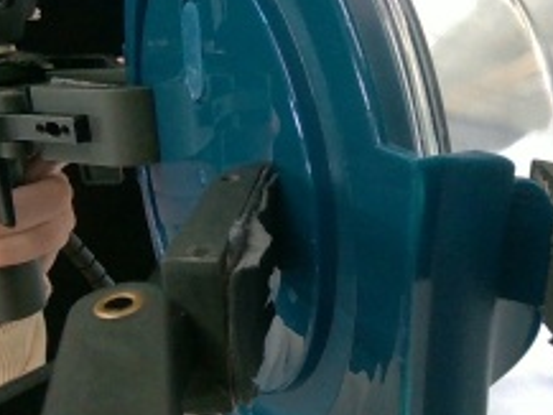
the spot at (105,411) depth value: 5.3 cm
the spot at (136,36) observed depth: 18.3 cm
the spot at (368,400) range from camera: 8.8 cm
the spot at (426,306) distance from viewpoint: 7.3 cm
lens-to-spot at (409,334) distance: 7.5 cm
the spot at (220,339) distance from viewpoint: 7.2 cm
depth at the spot at (235,332): 7.3 cm
